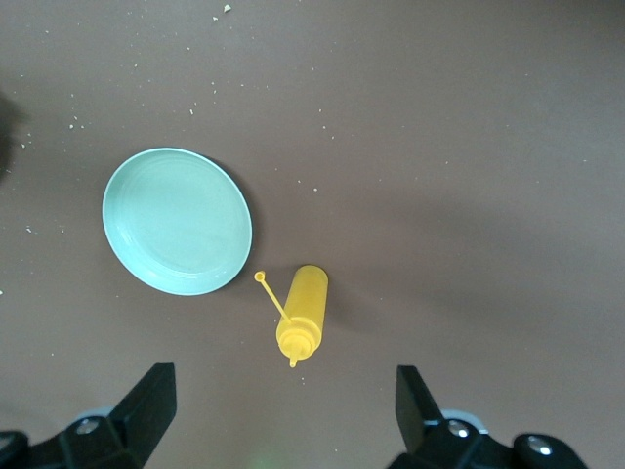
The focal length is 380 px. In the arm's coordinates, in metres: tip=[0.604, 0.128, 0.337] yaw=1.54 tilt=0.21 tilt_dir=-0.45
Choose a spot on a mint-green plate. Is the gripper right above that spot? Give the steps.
Mint-green plate: pixel (177, 219)
Spot straight below the gripper: (326, 203)
Error right in the picture ≈ -0.200 m
Error up in the picture ≈ -0.023 m
Picture right, in the arm's axes = (cos(yaw), sin(yaw)) = (cos(1.54), sin(1.54)) = (0.031, 1.000)
Picture up, in the arm's axes = (-sin(yaw), cos(yaw)) = (-1.000, 0.031)
Move = error right · picture right + error up · picture up = -0.200 · (0.031, 1.000) + (-0.023) · (-1.000, 0.031) = (0.017, -0.201) m
Target = tip + move = (0.604, 0.128) + (0.017, -0.201) = (0.621, -0.073) m
Length of the move = √(0.017² + (-0.201)²) = 0.202 m
Lined up (within 0.02 m)? 0.202 ≥ 0.02, so no
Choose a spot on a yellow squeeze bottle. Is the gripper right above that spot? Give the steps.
Yellow squeeze bottle: pixel (300, 326)
Spot straight below the gripper: (326, 203)
Error right in the picture ≈ -0.020 m
Error up in the picture ≈ -0.095 m
Picture right, in the arm's axes = (cos(yaw), sin(yaw)) = (cos(1.54), sin(1.54)) = (0.031, 1.000)
Picture up, in the arm's axes = (-sin(yaw), cos(yaw)) = (-1.000, 0.031)
Move = error right · picture right + error up · picture up = -0.020 · (0.031, 1.000) + (-0.095) · (-1.000, 0.031) = (0.094, -0.023) m
Target = tip + move = (0.604, 0.128) + (0.094, -0.023) = (0.698, 0.105) m
Length of the move = √(0.094² + (-0.023)²) = 0.097 m
Lined up (within 0.02 m)? 0.097 ≥ 0.02, so no
